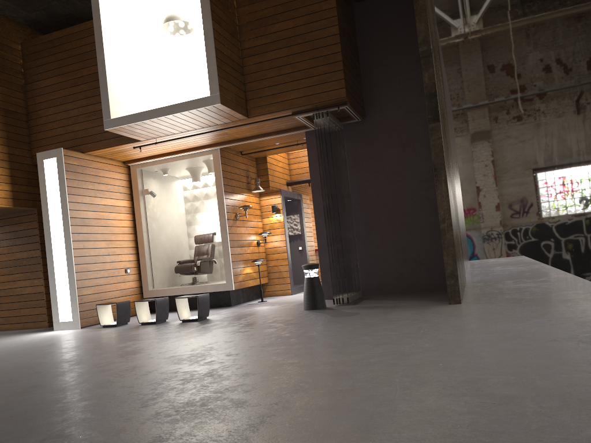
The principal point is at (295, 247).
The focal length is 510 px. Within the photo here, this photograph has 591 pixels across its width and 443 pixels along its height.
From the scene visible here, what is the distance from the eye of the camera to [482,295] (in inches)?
283

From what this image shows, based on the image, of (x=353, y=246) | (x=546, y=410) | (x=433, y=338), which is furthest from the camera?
(x=353, y=246)

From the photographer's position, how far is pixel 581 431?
2045 millimetres

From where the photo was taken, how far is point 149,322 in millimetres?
8055

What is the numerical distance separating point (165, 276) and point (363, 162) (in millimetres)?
4841

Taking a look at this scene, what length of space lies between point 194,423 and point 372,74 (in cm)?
746

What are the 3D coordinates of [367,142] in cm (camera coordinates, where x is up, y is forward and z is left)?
(181, 883, -125)

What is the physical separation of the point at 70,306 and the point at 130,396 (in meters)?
5.88

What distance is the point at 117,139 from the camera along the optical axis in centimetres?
887

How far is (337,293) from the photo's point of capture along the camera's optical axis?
7.91 meters

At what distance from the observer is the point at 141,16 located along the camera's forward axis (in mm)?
8844

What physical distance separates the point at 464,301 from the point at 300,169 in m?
6.65

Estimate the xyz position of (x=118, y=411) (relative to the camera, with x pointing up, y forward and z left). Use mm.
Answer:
(-997, 3097, 1072)

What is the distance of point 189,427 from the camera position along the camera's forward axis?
2644 mm

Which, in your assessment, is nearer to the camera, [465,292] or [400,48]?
[465,292]

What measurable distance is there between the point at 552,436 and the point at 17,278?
9920 mm

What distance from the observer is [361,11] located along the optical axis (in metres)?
8.82

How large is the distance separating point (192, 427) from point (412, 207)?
666 cm

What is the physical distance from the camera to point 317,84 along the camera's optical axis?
7.66 m

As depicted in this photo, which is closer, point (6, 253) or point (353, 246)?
point (353, 246)

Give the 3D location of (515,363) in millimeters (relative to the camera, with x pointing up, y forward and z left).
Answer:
(-734, 3229, -1387)

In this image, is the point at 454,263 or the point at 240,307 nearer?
the point at 454,263

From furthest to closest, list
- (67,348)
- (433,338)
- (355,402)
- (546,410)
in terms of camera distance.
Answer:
(67,348)
(433,338)
(355,402)
(546,410)
